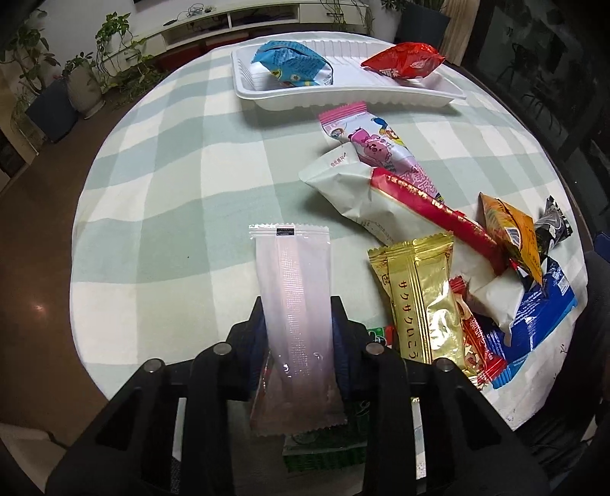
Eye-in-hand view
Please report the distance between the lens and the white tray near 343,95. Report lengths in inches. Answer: 7.4 inches, roughly.
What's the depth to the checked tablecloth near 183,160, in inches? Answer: That's 7.0 inches.
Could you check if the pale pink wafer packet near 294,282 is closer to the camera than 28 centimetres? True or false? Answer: true
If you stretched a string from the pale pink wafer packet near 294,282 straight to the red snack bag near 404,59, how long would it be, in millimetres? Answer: It's about 305 millimetres.
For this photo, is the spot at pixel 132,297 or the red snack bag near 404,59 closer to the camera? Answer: Looks like the spot at pixel 132,297.
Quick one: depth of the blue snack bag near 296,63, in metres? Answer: Roughly 0.192 metres.
